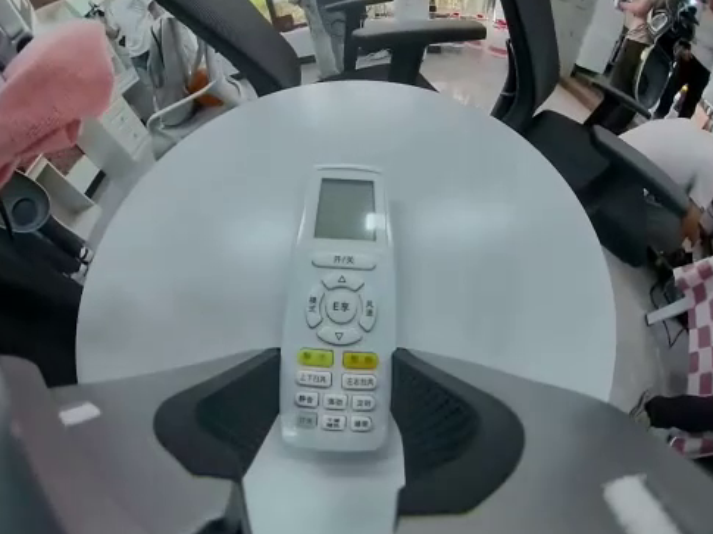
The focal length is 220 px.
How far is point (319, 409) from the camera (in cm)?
8.1
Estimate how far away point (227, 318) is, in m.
0.13
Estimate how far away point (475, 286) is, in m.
0.12
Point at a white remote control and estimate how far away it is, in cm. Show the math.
Pixel: (338, 327)
Edge pixels: (287, 304), (394, 312)
Size in the image = √((394 - 287)² + (312 - 304)²) = 107 px
Actual size ≈ 4.9 cm
Distance = focal length × actual size / size in the image = 220 × 4.9 / 107 = 10.1 cm
